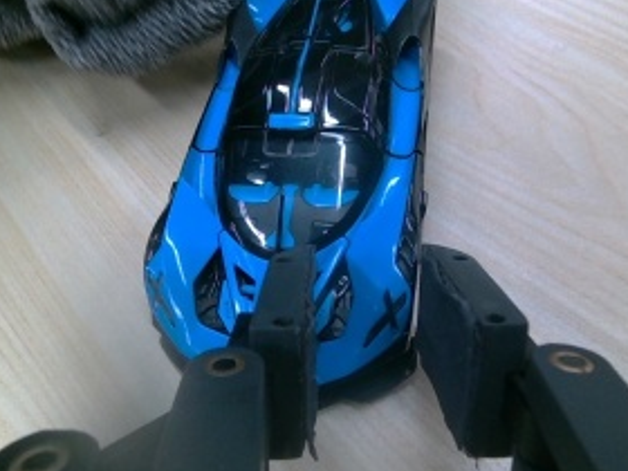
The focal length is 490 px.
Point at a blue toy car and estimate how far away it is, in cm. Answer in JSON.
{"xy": [303, 173], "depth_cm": 10.3}
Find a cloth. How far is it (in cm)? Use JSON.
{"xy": [115, 30], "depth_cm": 16.5}
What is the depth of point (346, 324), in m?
0.094
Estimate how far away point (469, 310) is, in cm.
7.4
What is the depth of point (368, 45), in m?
0.116
